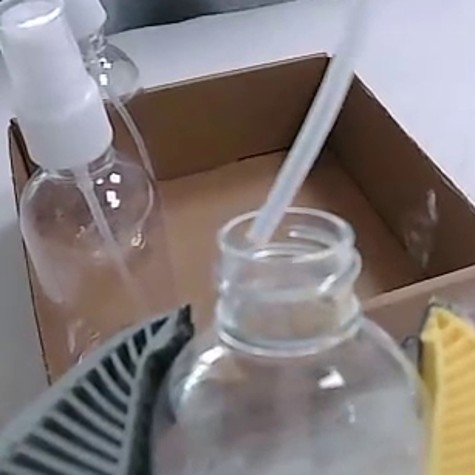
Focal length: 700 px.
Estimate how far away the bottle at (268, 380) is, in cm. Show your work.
Real size ≈ 3.8 cm
Opposite edges: (166, 380), (418, 380)
Apparent size = 418 - 166 = 252 px
Distance from the camera = focal length × real size / apparent size = 700 × 3.8 / 252 = 10.6 cm
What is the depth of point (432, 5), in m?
0.516
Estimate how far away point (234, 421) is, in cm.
10.2
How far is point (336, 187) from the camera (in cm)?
36.3
